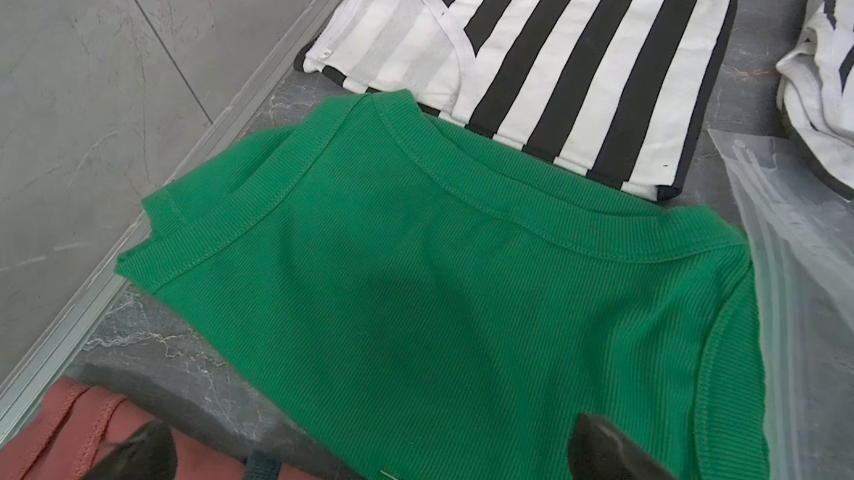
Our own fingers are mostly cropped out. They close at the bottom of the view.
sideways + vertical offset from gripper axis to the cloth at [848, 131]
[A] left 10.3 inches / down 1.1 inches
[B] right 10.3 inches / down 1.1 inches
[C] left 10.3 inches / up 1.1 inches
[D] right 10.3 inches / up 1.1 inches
[D]
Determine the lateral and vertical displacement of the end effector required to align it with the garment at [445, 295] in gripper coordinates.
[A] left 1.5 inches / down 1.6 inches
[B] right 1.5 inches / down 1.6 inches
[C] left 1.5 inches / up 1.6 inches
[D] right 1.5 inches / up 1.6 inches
[B]
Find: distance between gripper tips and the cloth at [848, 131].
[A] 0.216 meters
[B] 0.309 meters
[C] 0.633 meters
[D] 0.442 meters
[B]
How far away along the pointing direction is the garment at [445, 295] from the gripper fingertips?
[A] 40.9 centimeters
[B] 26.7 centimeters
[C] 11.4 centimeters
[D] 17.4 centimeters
[C]
